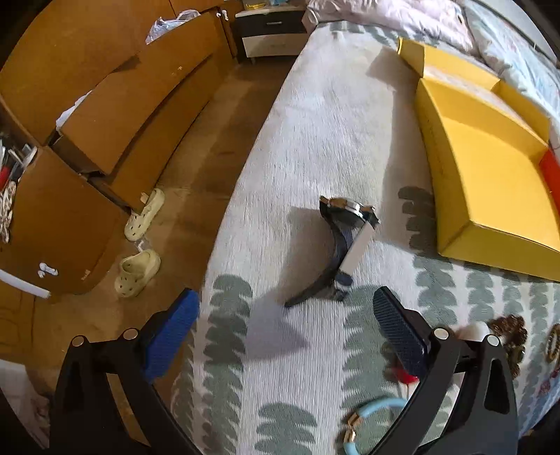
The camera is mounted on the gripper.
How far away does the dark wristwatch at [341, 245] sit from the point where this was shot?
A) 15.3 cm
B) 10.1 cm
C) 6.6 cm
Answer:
A
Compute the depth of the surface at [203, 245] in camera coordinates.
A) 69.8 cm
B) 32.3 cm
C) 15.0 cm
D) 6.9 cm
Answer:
A
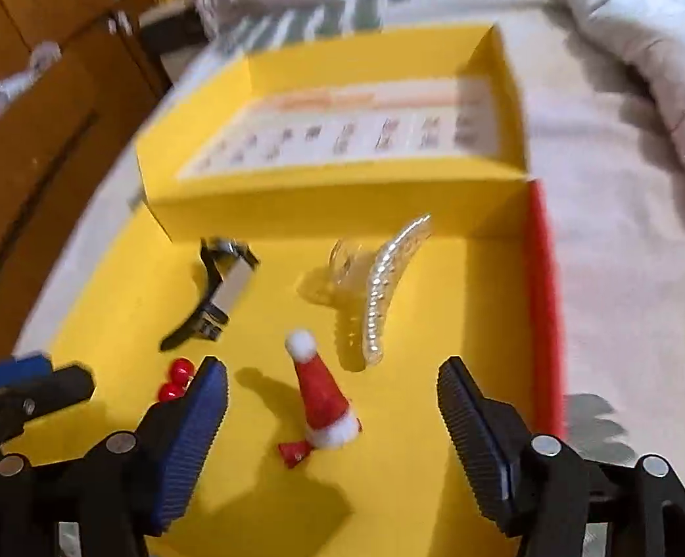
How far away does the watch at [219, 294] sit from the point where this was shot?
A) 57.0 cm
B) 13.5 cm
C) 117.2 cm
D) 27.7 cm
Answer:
D
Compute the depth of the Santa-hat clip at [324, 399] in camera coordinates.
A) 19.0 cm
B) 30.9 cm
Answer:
A
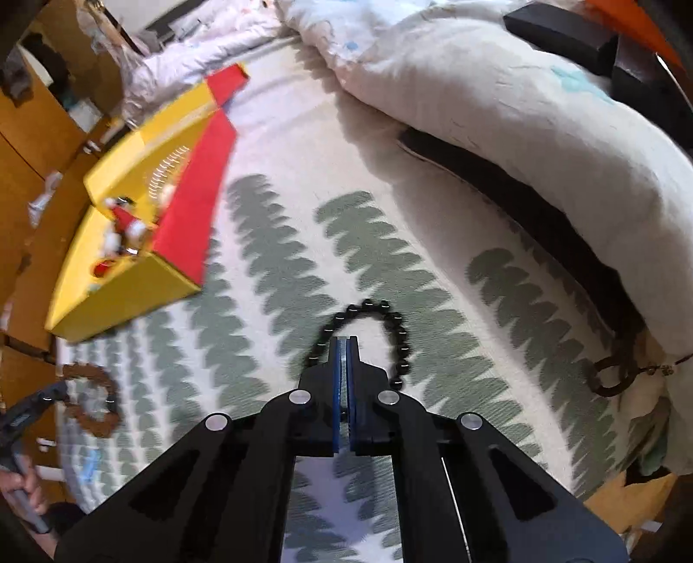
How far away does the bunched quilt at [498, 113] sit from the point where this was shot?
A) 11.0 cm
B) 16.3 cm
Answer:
A
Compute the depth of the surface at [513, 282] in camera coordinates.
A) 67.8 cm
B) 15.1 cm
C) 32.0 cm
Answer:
B
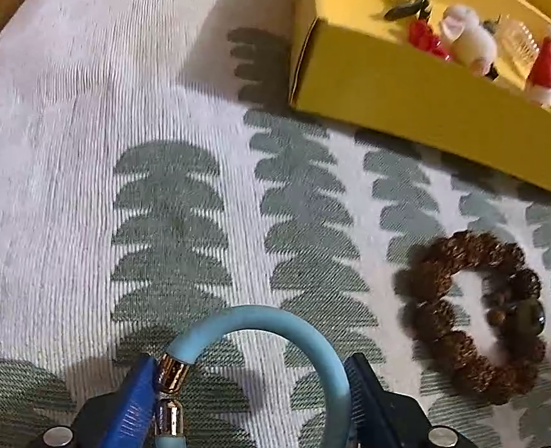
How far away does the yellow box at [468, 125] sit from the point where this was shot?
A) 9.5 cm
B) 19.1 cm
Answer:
B
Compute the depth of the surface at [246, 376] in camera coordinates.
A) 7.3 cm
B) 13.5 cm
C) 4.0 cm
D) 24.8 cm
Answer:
B
